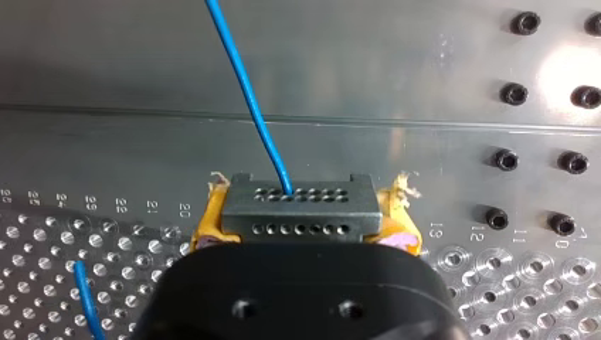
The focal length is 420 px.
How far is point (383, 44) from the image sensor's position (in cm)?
20.0

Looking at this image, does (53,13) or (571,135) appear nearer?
(571,135)

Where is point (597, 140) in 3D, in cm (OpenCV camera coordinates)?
(13.6, -1.6, 19.4)

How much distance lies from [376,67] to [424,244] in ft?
0.312

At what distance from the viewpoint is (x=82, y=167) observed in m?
0.251

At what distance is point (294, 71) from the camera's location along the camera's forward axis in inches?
8.33

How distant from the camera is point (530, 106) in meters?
0.195

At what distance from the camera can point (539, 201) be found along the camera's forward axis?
0.207 metres

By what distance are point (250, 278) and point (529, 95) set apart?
0.172 metres

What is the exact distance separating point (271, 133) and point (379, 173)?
2.35 inches

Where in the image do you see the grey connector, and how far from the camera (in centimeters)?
[298,203], 11.9 centimeters

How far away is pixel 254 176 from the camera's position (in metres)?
0.232

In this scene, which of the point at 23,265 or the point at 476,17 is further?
the point at 23,265

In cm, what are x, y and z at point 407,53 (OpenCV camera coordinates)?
(5.1, -5.7, 19.9)

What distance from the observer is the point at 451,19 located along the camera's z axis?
192 millimetres

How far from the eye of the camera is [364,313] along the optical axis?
0.071 metres

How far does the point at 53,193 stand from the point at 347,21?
20.1 centimetres

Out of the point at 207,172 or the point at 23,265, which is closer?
the point at 207,172
